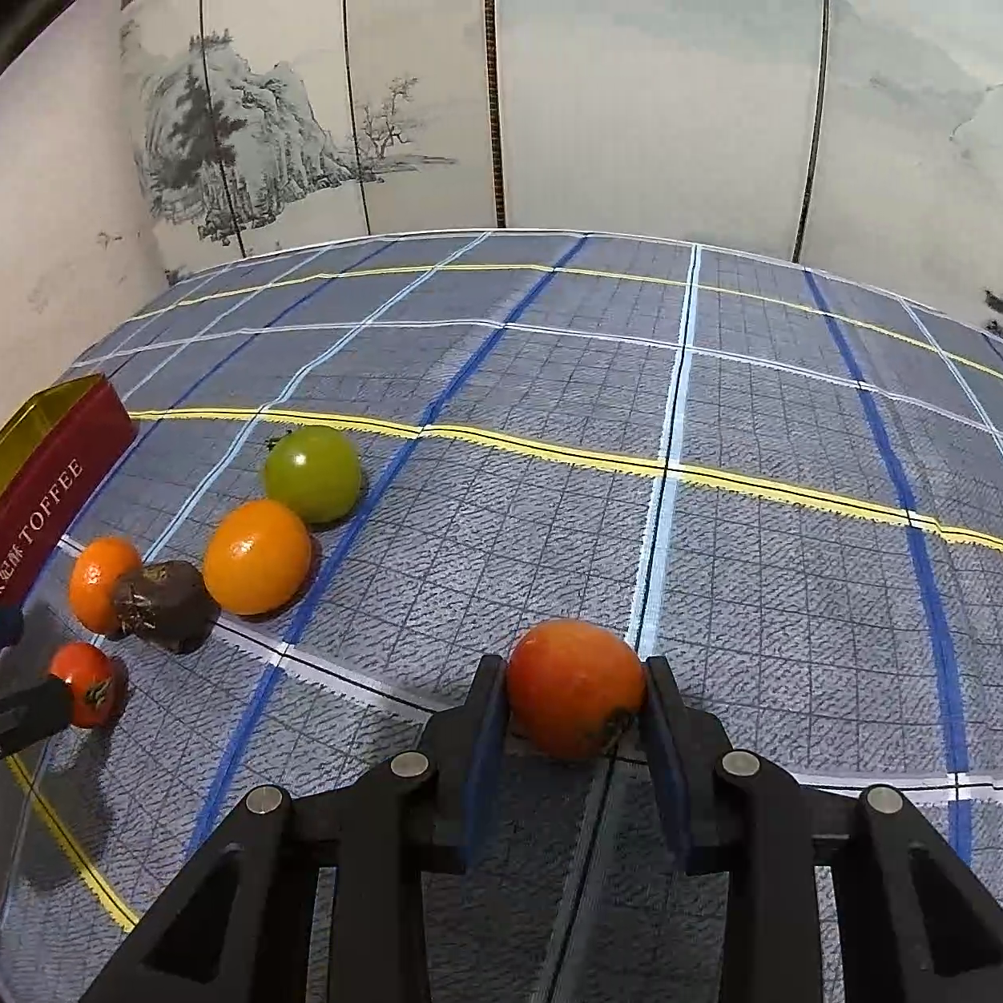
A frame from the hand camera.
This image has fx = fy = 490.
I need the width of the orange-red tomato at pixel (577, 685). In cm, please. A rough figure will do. Roughly 3 cm.
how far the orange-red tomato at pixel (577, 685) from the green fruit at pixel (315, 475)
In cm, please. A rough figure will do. Roughly 11 cm.
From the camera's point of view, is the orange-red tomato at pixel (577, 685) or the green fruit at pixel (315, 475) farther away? The green fruit.
